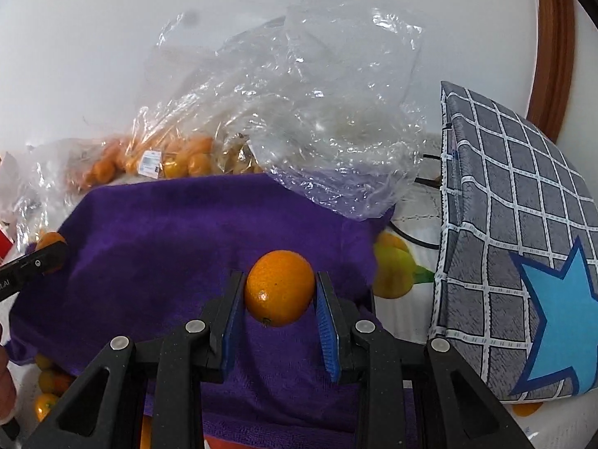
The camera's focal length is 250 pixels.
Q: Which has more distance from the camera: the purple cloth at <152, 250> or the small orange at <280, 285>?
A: the purple cloth
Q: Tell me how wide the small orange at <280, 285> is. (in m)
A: around 0.030m
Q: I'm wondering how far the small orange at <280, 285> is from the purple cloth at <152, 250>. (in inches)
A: around 6.9in
